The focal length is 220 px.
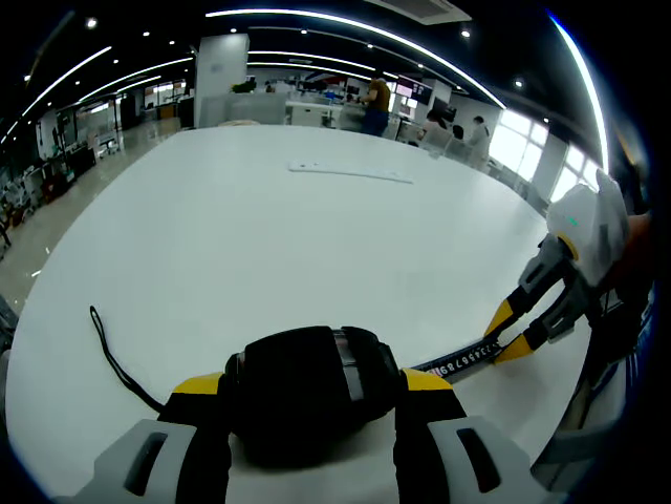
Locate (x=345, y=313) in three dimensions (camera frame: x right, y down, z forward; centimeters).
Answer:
(2.1, 4.1, 19.2)

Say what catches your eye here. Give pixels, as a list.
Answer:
- black tape measure case (307, 391)

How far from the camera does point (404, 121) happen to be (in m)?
2.961

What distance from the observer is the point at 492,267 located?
294mm

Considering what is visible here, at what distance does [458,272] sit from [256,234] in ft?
0.880

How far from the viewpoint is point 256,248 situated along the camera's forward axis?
0.765 feet

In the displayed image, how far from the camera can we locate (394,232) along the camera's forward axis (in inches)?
11.94

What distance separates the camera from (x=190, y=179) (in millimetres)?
340

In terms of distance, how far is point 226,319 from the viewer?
0.549ft

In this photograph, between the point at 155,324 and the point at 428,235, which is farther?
the point at 428,235

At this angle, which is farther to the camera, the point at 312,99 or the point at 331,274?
the point at 312,99

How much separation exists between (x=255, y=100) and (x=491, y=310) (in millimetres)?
1200

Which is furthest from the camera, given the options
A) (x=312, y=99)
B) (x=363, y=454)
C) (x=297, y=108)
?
(x=312, y=99)

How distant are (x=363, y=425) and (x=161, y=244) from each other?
0.272 metres

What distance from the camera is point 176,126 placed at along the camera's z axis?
3521 millimetres

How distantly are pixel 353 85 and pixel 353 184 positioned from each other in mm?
5820

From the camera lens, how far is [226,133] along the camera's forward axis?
0.632 metres

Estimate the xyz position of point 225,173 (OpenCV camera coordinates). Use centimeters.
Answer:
(-18.1, -17.6, 36.7)
